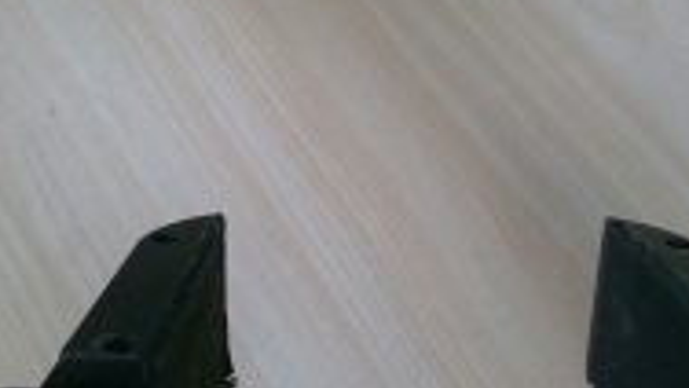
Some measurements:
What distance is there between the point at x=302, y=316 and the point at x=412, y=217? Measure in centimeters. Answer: Straight line: 3.9 centimeters.
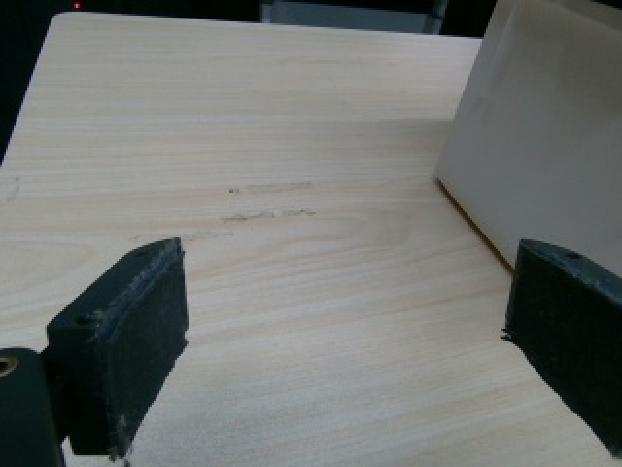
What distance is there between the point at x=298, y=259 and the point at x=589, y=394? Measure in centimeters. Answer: Straight line: 15.1 centimeters.
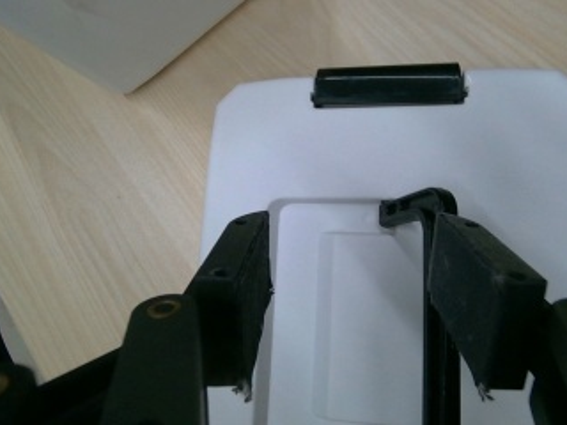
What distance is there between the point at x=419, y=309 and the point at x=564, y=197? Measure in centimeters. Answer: Straight line: 7.6 centimeters.
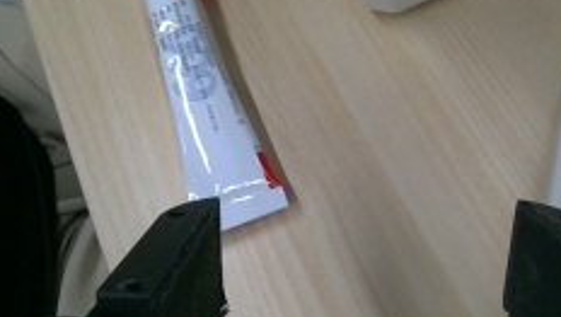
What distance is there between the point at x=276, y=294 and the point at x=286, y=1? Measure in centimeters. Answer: Straight line: 11.6 centimeters.
